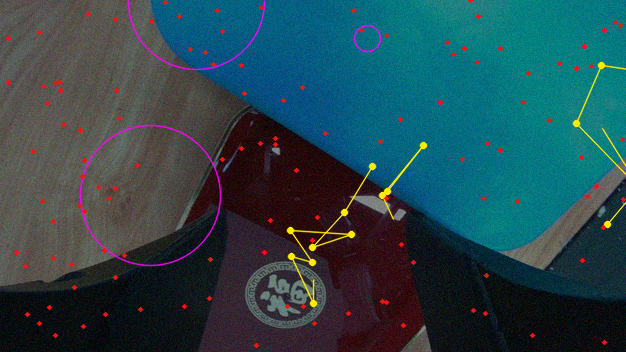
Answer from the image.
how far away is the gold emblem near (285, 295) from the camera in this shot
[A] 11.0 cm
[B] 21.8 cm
B
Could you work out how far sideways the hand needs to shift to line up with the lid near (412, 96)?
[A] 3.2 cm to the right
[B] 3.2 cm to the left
A
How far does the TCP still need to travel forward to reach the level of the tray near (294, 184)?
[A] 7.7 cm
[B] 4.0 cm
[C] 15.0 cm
B
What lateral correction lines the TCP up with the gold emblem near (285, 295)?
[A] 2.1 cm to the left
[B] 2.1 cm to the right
A
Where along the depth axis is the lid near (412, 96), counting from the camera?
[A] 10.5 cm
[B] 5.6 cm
A
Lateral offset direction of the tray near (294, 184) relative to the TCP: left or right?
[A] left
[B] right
A
